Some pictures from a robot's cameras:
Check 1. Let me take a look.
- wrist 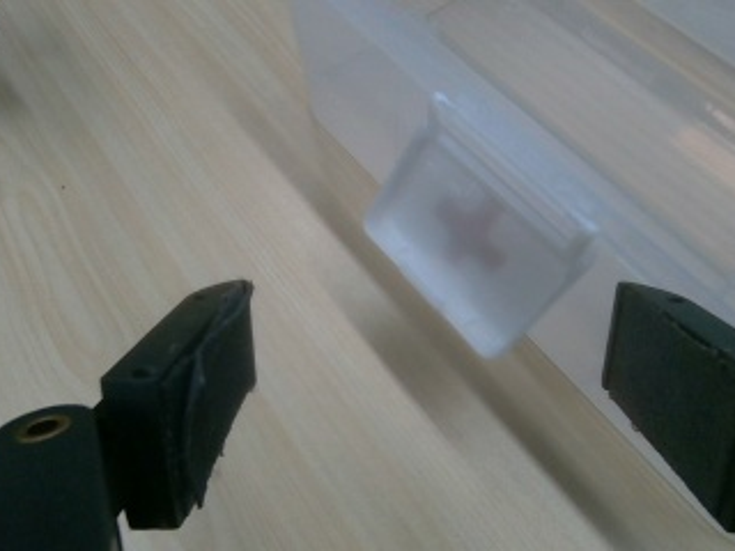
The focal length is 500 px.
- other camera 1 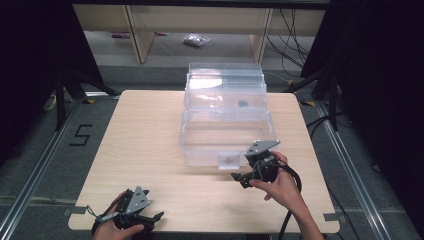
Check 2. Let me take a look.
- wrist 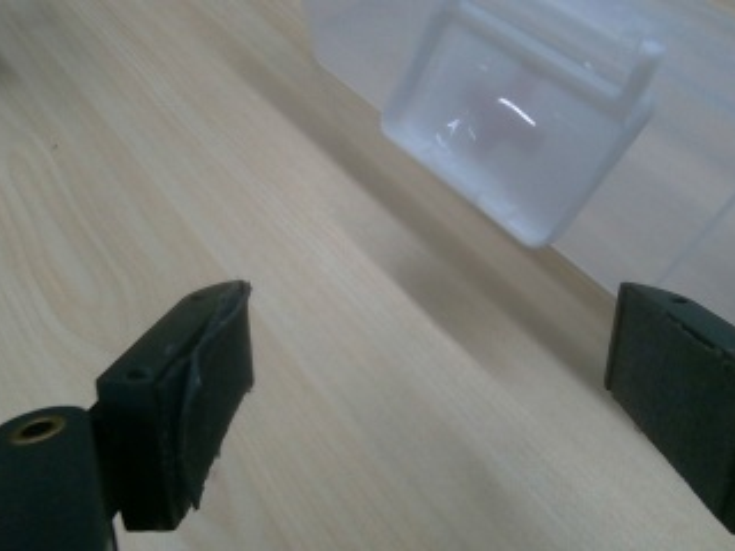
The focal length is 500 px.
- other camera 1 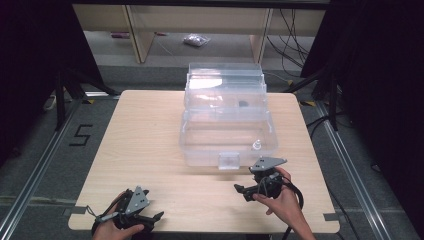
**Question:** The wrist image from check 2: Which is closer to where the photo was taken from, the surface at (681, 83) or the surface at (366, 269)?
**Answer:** The surface at (366, 269) is closer.

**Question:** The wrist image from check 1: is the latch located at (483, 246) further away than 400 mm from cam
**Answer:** no

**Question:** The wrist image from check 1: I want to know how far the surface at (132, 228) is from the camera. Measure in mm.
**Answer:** Roughly 244 mm.

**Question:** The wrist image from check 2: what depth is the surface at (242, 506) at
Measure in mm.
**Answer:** The camera is 158 mm from the surface at (242, 506).

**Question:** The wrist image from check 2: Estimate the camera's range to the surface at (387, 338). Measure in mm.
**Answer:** Depth: 182 mm.

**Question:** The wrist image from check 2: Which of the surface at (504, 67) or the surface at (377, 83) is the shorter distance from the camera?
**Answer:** The surface at (504, 67) is in front.

